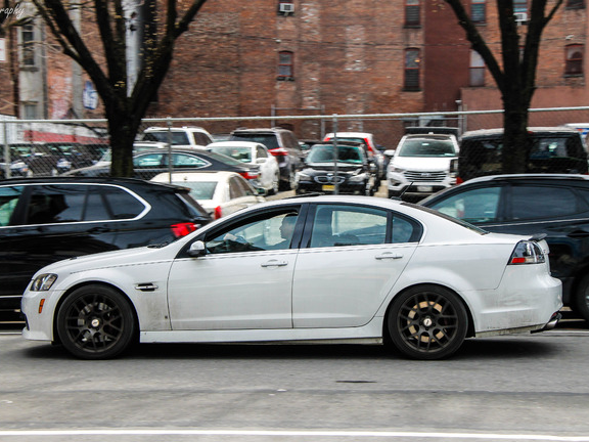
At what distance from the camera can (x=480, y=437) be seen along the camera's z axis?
5017 millimetres

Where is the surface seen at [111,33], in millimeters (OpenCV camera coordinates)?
(-2974, -3057, 12801)

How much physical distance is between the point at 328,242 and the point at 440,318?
124 cm

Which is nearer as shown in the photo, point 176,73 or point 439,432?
point 439,432

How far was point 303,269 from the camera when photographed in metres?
7.23

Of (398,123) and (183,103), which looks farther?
(183,103)

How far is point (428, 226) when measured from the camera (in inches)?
287

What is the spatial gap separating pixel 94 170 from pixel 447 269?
10249 mm

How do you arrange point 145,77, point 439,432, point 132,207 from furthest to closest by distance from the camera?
1. point 145,77
2. point 132,207
3. point 439,432

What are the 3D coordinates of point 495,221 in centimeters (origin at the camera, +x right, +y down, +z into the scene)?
(241, 1, 938)

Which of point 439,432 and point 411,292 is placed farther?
point 411,292

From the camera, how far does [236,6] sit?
1673 inches

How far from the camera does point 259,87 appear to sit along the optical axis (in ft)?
140

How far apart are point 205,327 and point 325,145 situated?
12894 millimetres

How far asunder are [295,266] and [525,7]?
3418cm

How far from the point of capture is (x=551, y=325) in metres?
7.15

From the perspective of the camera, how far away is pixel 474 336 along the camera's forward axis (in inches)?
283

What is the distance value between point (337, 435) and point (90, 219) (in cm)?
554

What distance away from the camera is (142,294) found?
24.5 feet

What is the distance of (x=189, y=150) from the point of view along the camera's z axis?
59.6ft

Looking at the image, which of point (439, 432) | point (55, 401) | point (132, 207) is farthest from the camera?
point (132, 207)

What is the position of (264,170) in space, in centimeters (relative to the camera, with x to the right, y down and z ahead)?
(-82, -137, 2129)

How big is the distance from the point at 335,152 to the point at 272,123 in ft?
86.4
